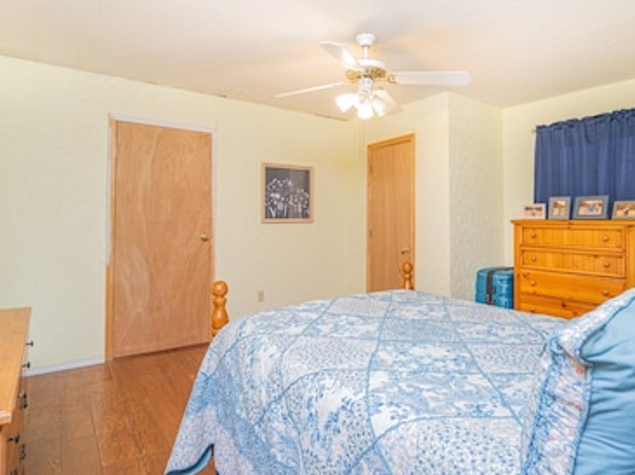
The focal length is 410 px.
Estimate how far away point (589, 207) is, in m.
3.48
